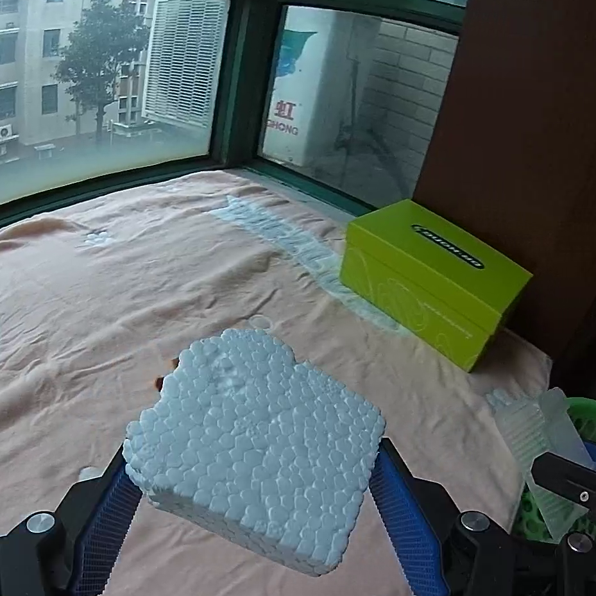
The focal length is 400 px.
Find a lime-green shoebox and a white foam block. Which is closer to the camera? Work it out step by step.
Lime-green shoebox: pixel (421, 267), depth ≈ 38.8 cm
White foam block: pixel (256, 447), depth ≈ 10.1 cm
Compare the depths: 10.1 < 38.8
Closer: white foam block
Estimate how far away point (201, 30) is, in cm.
58.9
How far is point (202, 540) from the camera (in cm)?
23.5
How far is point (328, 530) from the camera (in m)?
0.091
